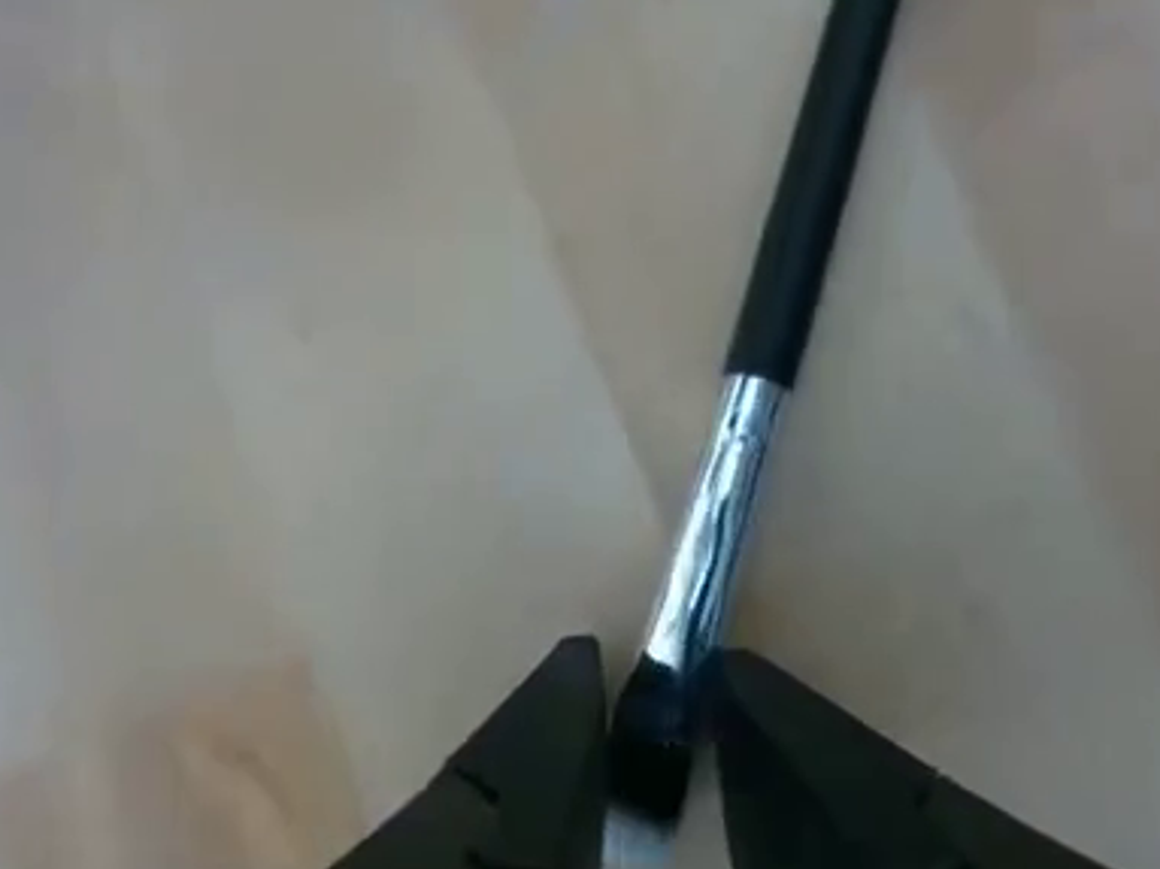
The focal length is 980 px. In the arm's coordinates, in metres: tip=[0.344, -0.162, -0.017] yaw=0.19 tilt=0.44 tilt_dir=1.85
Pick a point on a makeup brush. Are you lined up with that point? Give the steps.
Makeup brush: pixel (770, 328)
Where the gripper would land: (671, 691)
Gap right in the picture ≈ 0.007 m
Gap up in the picture ≈ 0.032 m
Picture right, in the arm's axes = (cos(yaw), sin(yaw)) = (cos(0.19), sin(0.19)) = (0.982, 0.189)
Picture up, in the arm's axes = (-sin(yaw), cos(yaw)) = (-0.189, 0.982)
Move = gap right · picture right + gap up · picture up = 0.007 · (0.982, 0.189) + 0.032 · (-0.189, 0.982) = (0.001, 0.033) m
Target = tip + move = (0.344, -0.162) + (0.001, 0.033) = (0.345, -0.129) m
Length of the move = √(0.001² + 0.033²) = 0.033 m
Lined up (within 0.02 m)? 0.033 ≥ 0.02, so no
